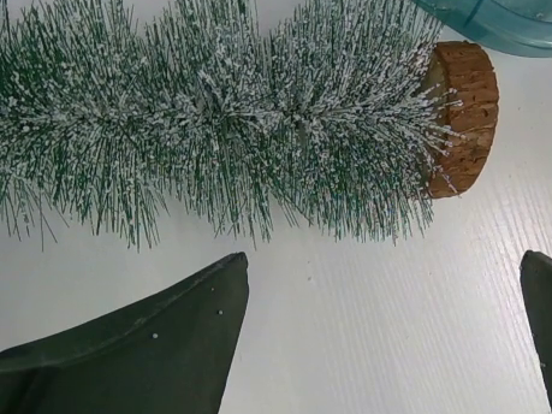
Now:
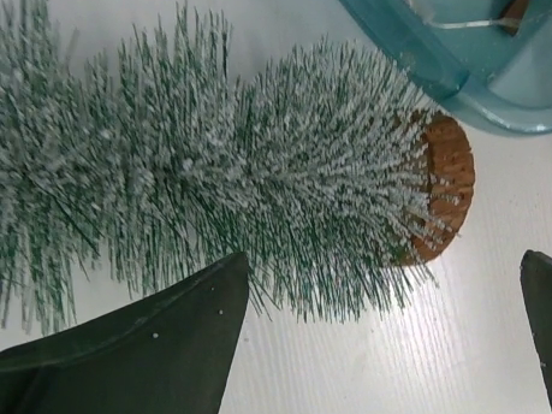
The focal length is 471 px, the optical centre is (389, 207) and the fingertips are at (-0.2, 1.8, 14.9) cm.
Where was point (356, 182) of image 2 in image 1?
[375, 102]
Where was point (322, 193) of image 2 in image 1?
[343, 113]
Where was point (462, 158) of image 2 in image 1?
[482, 76]
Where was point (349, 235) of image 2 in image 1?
[374, 153]
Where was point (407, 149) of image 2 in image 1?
[422, 70]
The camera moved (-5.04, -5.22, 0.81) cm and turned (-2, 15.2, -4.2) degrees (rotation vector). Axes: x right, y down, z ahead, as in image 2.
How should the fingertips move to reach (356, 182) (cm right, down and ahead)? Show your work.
Match in image 1: (375, 102)
Lens distortion: small
Corrected for the turn = (375, 102) rotated by (2, -15.2, 4.2) degrees = (254, 74)
Disparity in y = 74 − 182 = -108 px
Pixels from centre = 74 − 207 = -133 px
Depth = (focal length × move down − pixels from centre × move ahead) / disparity = (471 × (-5.22) − (-133) × 0.81) / (-108) = (-2458.62 − (-107.73)) / (-108) = -2350.89 / (-108) = 21.8 cm
Right of the camera = (x − centre x) × depth / focal length = (356 − 389) × 21.8 / 471 = -1.5 cm
Down from the camera = (y − centre y) × depth / focal length = (182 − 207) × 21.8 / 471 = -1.2 cm
Offset = (right, down, depth) − fingertips = (-1.5, -1.2, 21.8) − (-0.2, 1.8, 14.9) = (-1.3, -3.0, 6.9) cm
Between the fingers? no
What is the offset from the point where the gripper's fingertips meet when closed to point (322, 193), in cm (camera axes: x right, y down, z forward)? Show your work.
Match in image 1: (343, 113)
Lens distortion: small
Corrected for the turn = (343, 113) rotated by (2, -15.2, 4.2) degrees = (218, 81)
Disparity in y = 81 − 193 = -112 px
Pixels from centre = 81 − 207 = -126 px
Depth = (focal length × move down − pixels from centre × move ahead) / disparity = (471 × (-5.22) − (-126) × 0.81) / (-112) = (-2458.62 − (-102.06)) / (-112) = -2356.56 / (-112) = 21.0 cm
Right of the camera = (x − centre x) × depth / focal length = (322 − 389) × 21.0 / 471 = -3.0 cm
Down from the camera = (y − centre y) × depth / focal length = (193 − 207) × 21.0 / 471 = -0.6 cm
Offset = (right, down, depth) − fingertips = (-3.0, -0.6, 21.0) − (-0.2, 1.8, 14.9) = (-2.8, -2.4, 6.1) cm
Between the fingers? no
